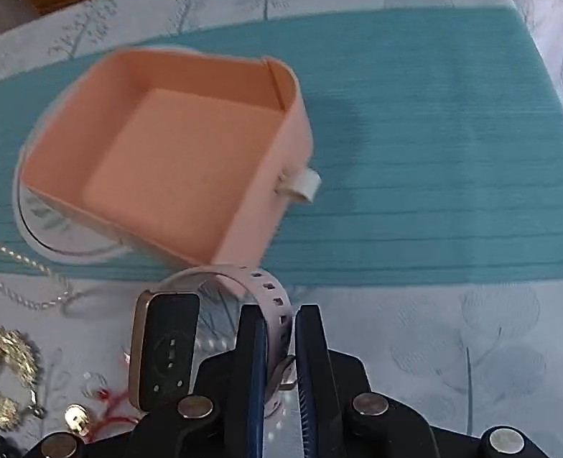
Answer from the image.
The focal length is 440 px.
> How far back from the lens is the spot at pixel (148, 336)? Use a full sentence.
The depth of the spot at pixel (148, 336) is 13.0cm.
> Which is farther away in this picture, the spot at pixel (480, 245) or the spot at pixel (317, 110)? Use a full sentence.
Of the spot at pixel (480, 245) and the spot at pixel (317, 110), the one farther from the camera is the spot at pixel (317, 110).
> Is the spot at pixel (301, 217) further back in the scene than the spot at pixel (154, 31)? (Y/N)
N
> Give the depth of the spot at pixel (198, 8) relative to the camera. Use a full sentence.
The scene depth at the spot at pixel (198, 8) is 36.6cm.
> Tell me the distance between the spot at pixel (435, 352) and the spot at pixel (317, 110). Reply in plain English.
Straight-line distance, the spot at pixel (435, 352) to the spot at pixel (317, 110): 16.8cm.
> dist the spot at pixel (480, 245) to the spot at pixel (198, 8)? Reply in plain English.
Straight-line distance, the spot at pixel (480, 245) to the spot at pixel (198, 8): 31.5cm.
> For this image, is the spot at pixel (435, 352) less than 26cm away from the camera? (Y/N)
Y
